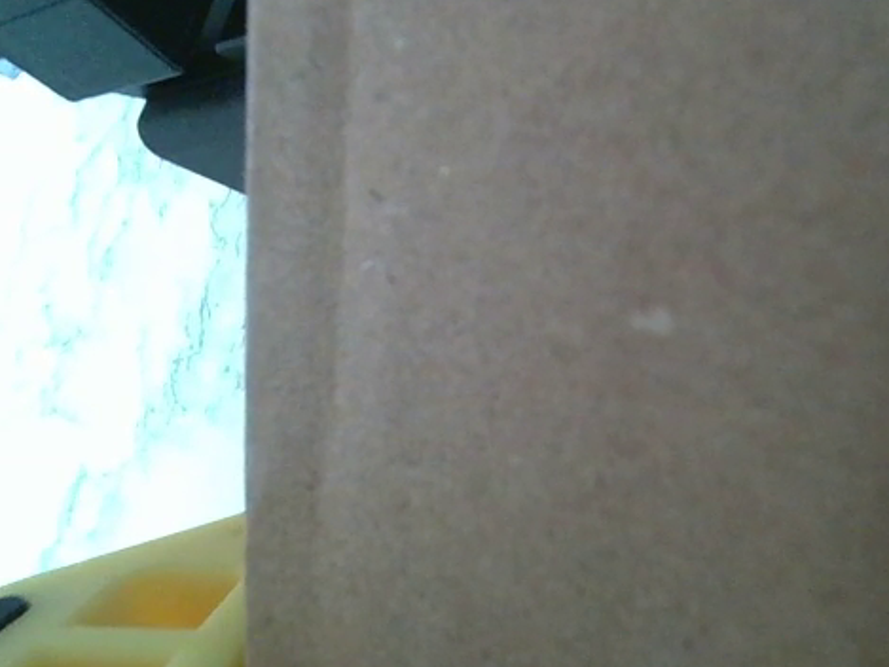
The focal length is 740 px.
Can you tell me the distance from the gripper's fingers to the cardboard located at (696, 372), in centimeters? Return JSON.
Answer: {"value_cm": 5.4}
